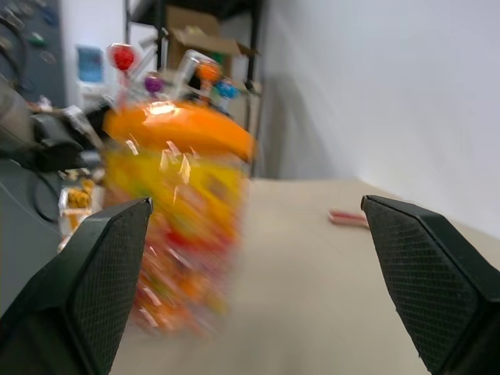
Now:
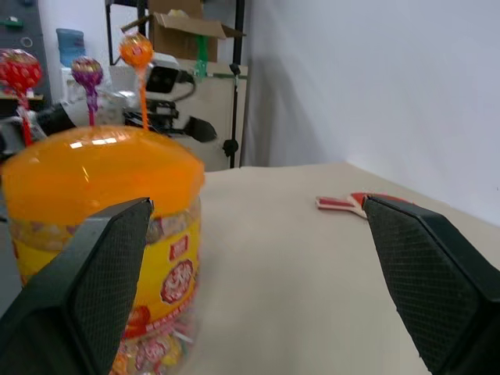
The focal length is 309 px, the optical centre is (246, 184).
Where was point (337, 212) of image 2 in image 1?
[350, 226]
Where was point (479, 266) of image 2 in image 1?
on the gripper
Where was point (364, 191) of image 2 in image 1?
hidden
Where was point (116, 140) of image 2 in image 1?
hidden
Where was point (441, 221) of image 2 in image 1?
on the gripper
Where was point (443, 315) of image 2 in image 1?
on the gripper
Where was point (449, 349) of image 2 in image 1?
on the gripper
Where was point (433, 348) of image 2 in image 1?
on the gripper
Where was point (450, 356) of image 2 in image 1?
on the gripper
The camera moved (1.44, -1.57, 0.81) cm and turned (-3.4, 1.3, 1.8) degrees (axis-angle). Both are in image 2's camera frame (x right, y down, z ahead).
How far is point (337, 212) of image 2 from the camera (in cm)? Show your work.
Match in image 1: (350, 226)
Lens distortion: small
With the camera's turn undone = (350, 226) rotated by (3.4, -1.3, -1.8) degrees = (343, 204)
Parallax in y = 204 - 212 = -8 px, too small to triangulate
Depth: about 62.2 cm
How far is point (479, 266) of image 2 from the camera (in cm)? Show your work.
Match in image 1: it moves with the camera, so can't triangulate
Depth: about 6.1 cm
